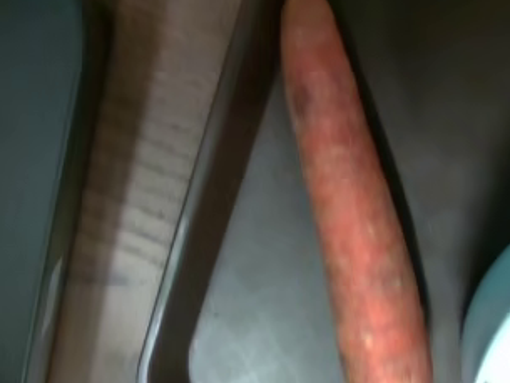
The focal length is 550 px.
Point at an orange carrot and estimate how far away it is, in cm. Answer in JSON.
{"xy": [360, 238], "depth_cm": 14.9}
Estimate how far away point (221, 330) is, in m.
0.185
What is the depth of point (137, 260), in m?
0.178
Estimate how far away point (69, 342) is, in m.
0.188
